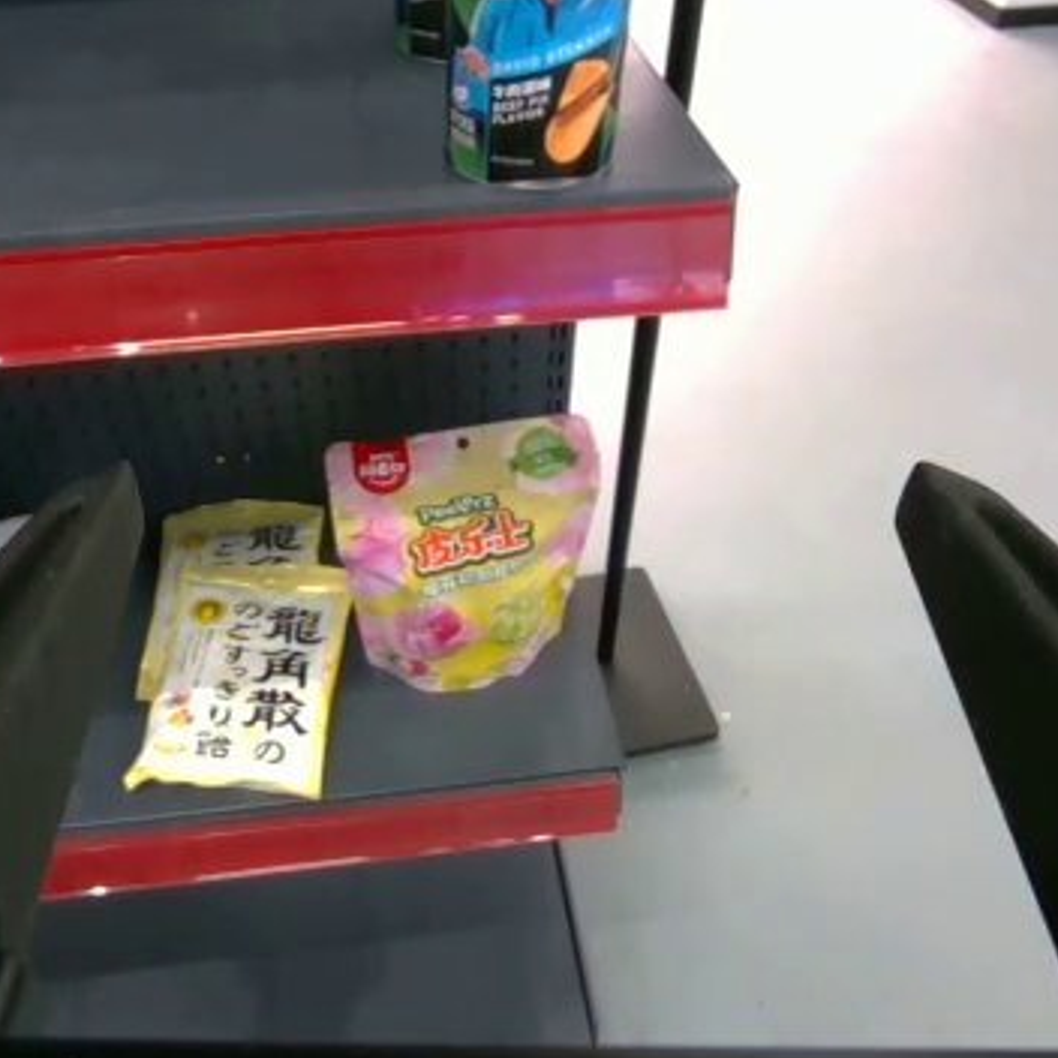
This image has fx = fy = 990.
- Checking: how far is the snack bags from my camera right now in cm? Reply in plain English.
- Around 70.8 centimeters.
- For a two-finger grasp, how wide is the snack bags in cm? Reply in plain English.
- The snack bags: about 12.0 centimeters.
